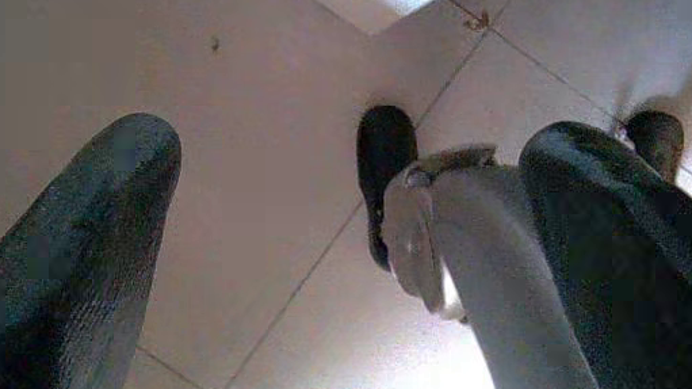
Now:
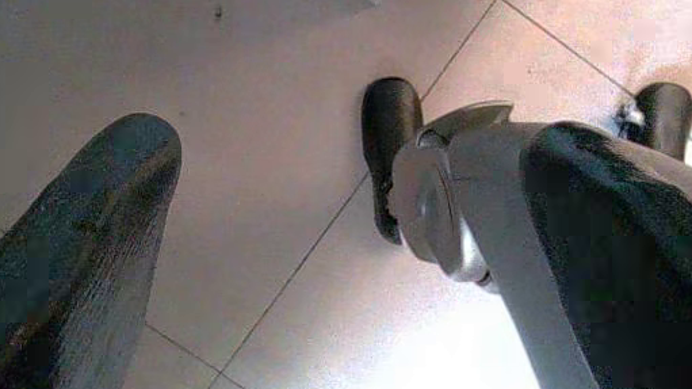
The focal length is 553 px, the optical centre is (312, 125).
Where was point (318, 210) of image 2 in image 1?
[314, 237]
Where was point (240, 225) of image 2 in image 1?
[237, 251]
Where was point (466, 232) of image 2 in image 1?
[446, 275]
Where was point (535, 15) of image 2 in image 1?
[525, 45]
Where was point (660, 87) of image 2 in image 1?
[650, 117]
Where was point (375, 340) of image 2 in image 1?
[371, 366]
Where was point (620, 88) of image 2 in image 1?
[611, 118]
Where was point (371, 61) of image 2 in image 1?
[366, 90]
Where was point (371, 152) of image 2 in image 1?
[366, 179]
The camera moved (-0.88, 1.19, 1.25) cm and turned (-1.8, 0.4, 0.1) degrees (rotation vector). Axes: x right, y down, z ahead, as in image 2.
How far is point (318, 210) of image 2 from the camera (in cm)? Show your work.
Match in image 1: (314, 237)
Lens distortion: small
Without the rotation = (314, 237) rotated by (1.8, -0.4, -0.1) degrees = (310, 219)
Shift in y = 219 - 210 = 9 px, too small to triangulate
Depth ≈ 62.8 cm
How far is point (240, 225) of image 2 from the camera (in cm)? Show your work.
Match in image 1: (237, 251)
Lens distortion: small
Without the rotation = (237, 251) rotated by (1.8, -0.4, -0.1) degrees = (234, 233)
Shift in y = 233 - 225 = 8 px, too small to triangulate
Depth ≈ 62.7 cm
